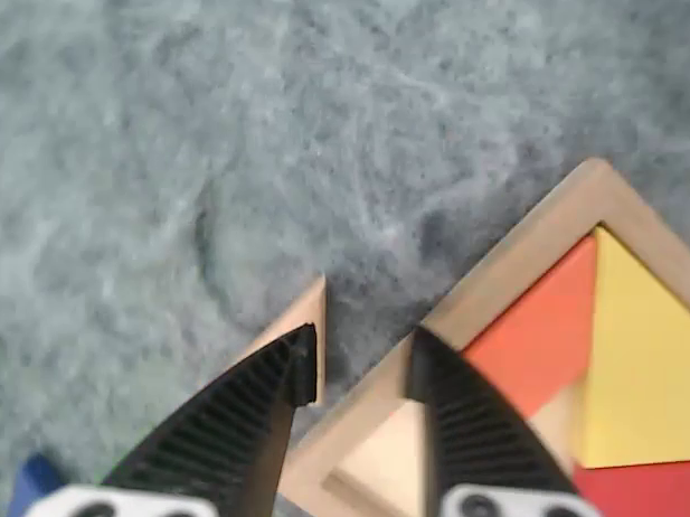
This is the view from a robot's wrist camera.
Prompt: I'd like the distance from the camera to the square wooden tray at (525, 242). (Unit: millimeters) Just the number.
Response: 126

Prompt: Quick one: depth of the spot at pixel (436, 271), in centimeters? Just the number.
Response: 13.5

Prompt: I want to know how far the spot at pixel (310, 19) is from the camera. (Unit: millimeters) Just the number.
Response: 116

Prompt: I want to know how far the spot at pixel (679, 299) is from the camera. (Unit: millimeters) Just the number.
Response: 130

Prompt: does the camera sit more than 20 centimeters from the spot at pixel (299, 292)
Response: no

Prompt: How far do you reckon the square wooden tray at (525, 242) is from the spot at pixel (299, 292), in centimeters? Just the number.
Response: 5.9

